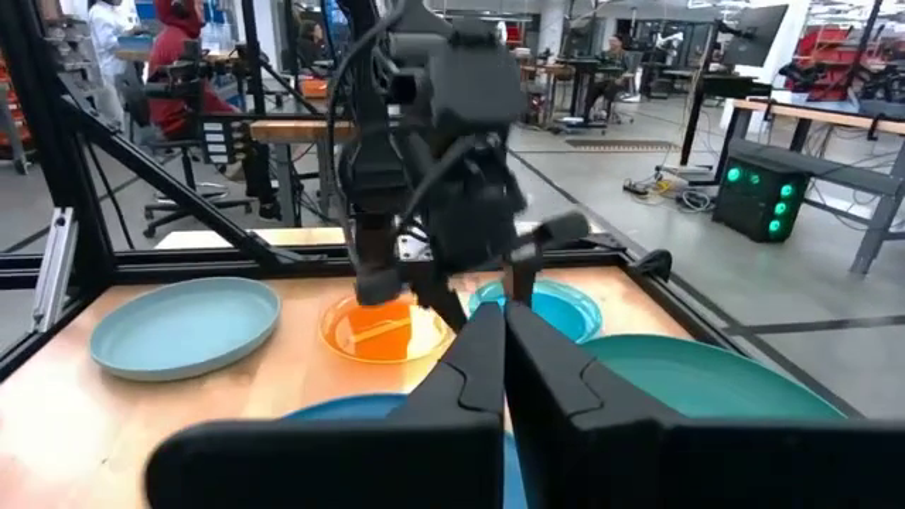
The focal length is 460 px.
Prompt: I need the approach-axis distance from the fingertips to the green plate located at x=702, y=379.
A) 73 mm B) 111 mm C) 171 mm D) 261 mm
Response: D) 261 mm

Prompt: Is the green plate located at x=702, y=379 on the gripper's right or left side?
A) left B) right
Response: B) right

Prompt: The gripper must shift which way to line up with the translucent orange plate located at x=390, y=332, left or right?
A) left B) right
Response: A) left

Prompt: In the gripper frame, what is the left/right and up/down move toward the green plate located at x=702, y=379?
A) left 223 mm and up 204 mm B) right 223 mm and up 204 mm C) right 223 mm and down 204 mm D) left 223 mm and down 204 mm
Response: C) right 223 mm and down 204 mm

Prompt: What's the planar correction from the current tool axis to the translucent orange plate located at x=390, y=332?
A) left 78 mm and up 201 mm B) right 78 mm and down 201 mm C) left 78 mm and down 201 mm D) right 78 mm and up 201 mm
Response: C) left 78 mm and down 201 mm

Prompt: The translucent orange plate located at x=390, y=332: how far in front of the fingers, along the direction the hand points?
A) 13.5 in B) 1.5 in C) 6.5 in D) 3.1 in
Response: A) 13.5 in

